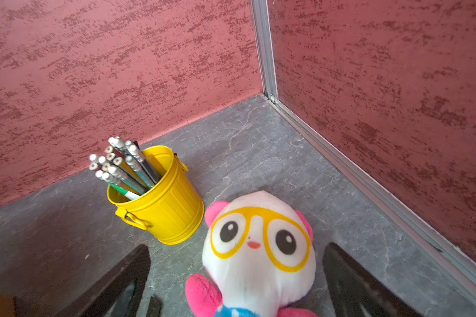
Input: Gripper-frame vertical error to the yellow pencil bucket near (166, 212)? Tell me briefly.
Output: Move 3.4 inches down.
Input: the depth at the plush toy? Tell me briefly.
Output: 6.5 inches, roughly.
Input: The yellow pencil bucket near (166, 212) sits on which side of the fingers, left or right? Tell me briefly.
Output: Left, judging by the image.
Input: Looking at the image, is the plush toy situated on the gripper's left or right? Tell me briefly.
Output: I'd say right.
